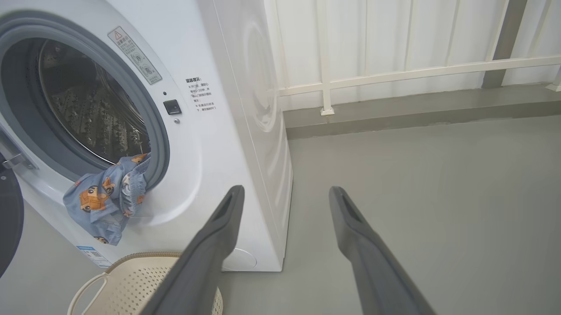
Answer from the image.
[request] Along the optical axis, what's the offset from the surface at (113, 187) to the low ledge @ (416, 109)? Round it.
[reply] Approximately 56 cm.
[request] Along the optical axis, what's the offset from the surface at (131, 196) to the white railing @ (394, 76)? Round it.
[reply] Approximately 56 cm.
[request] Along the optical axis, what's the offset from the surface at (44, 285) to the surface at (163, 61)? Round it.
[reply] Approximately -35 cm.
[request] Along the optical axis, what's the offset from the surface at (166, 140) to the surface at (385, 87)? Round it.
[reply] Approximately 75 cm.
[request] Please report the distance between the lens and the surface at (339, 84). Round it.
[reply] Approximately 102 cm.
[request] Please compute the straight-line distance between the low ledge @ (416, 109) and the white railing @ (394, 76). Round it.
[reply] Approximately 18 cm.
